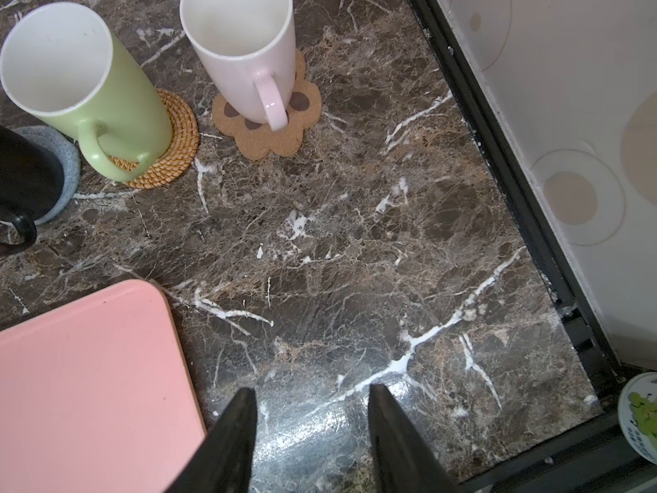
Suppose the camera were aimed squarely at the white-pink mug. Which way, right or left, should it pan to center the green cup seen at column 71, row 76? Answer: Left
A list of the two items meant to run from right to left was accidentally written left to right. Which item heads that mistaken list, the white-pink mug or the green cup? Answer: The green cup
